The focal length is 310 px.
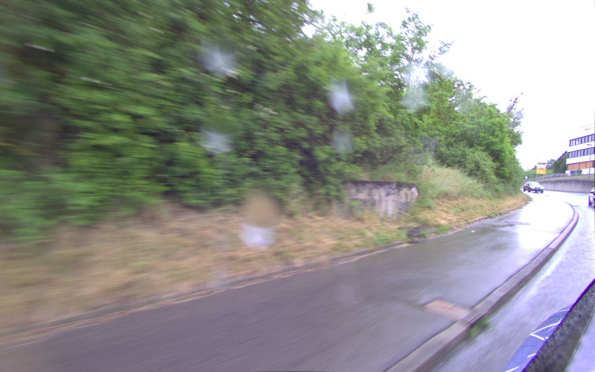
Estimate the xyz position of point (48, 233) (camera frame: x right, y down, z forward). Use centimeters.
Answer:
(-274, 55, 345)

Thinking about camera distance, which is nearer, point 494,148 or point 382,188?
point 382,188

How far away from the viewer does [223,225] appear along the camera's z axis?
16.0 ft

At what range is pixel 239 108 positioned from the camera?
557 centimetres

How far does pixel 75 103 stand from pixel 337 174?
6.14m

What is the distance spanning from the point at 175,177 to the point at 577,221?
45.6 feet

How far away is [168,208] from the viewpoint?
4.53 m

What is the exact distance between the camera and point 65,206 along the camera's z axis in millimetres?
3608

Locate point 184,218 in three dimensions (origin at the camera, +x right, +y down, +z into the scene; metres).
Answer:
(-1.62, 0.52, 4.59)

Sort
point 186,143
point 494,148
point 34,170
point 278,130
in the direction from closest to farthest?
1. point 34,170
2. point 186,143
3. point 278,130
4. point 494,148

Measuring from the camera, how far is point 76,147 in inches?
146

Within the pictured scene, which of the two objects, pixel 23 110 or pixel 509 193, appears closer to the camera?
pixel 23 110

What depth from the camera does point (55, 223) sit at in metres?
3.55

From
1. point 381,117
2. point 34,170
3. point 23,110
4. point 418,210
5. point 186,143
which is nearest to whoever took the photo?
point 23,110

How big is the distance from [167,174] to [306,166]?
3.56 meters

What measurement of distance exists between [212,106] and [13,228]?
2.78 metres

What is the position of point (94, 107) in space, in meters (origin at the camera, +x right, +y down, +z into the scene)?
(-2.34, -0.85, 3.62)

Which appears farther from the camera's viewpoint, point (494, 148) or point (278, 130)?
point (494, 148)

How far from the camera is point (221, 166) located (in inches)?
198

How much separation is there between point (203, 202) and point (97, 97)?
6.35ft

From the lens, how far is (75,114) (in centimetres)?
425

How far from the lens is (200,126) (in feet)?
16.4

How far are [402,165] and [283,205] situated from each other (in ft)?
19.3
